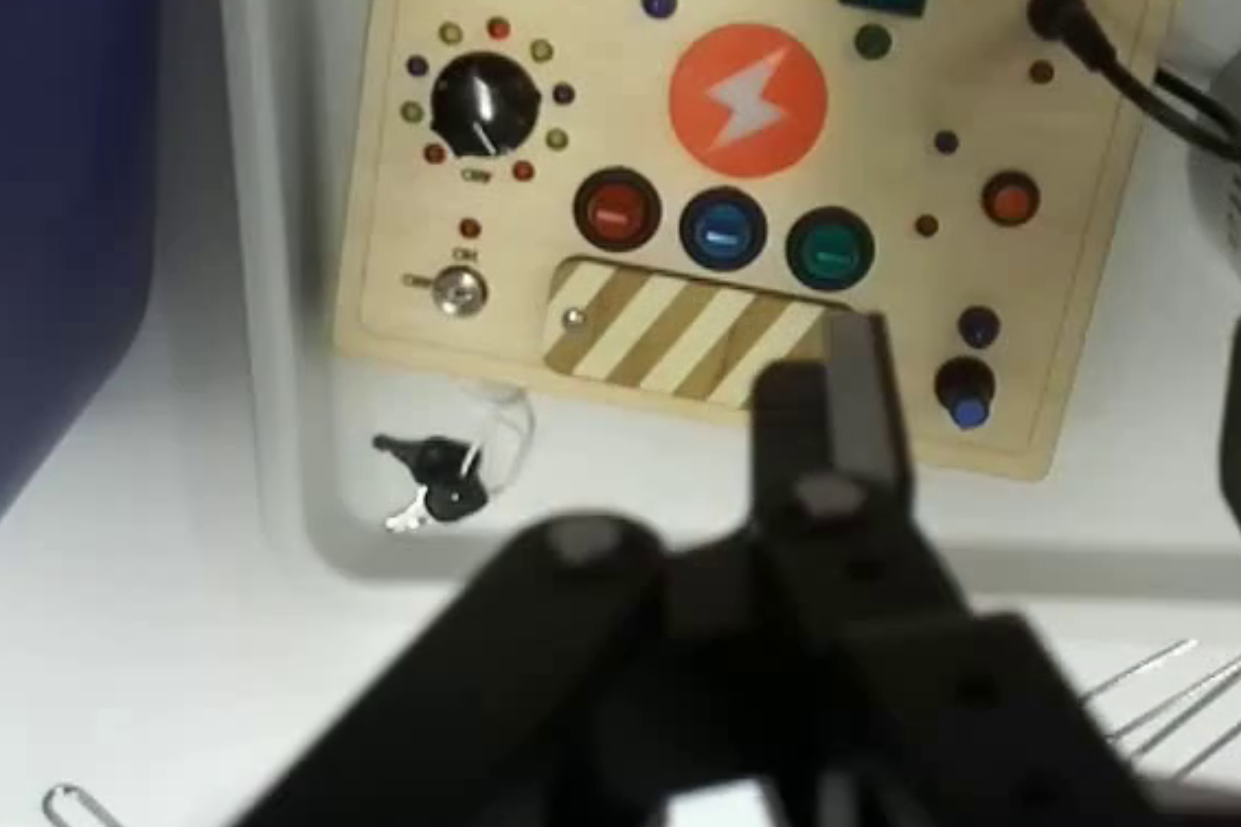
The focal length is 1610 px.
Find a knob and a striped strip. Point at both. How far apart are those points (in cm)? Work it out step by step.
Knob: at (485, 104), depth ≈ 40.3 cm
Striped strip: at (676, 332), depth ≈ 41.8 cm
Offset in the image plane ≈ 7.5 cm
Depth offset = 41.8 - 40.3 = 1.5 cm
Total distance = √(offset in the image plane² + depth offset²) = √(7.5² + 1.5²) = 7.6 cm
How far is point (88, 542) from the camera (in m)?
0.477
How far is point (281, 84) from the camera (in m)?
0.415
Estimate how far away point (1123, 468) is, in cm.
45.1
